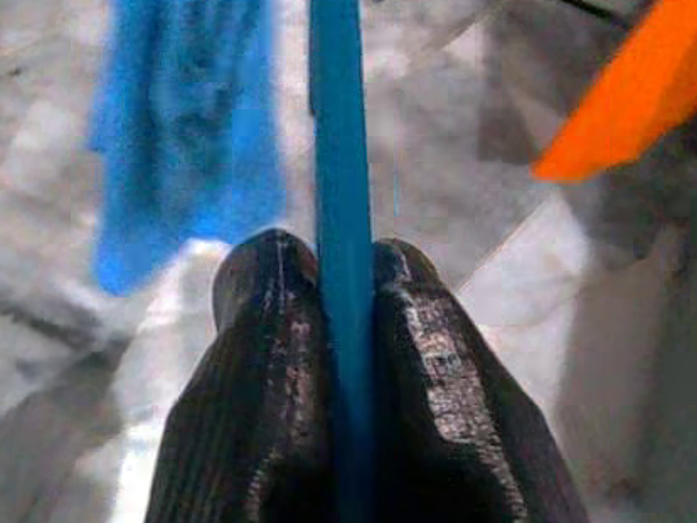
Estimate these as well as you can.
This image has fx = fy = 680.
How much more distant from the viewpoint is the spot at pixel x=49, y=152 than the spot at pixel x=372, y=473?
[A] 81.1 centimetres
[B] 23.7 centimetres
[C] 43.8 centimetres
A
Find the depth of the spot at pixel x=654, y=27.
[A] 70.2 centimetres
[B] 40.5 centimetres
A
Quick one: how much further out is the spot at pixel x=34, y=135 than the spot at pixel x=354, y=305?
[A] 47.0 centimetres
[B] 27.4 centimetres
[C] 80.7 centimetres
C
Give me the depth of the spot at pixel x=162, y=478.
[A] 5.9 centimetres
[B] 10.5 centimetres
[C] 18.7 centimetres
A
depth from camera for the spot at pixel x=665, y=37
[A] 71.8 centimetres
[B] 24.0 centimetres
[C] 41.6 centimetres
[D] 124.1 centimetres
A
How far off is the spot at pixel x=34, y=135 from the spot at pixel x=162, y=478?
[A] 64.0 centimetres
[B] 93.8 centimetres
B
